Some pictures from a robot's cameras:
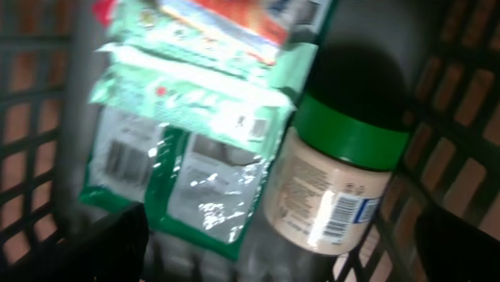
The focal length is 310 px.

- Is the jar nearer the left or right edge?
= right
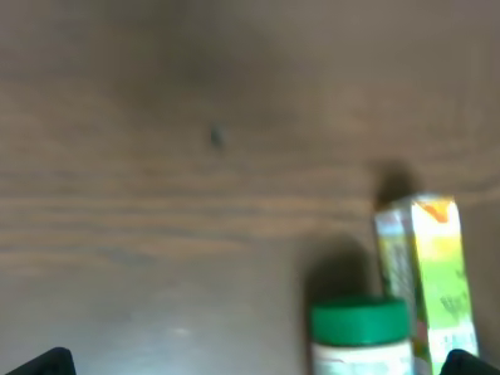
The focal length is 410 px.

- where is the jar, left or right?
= right
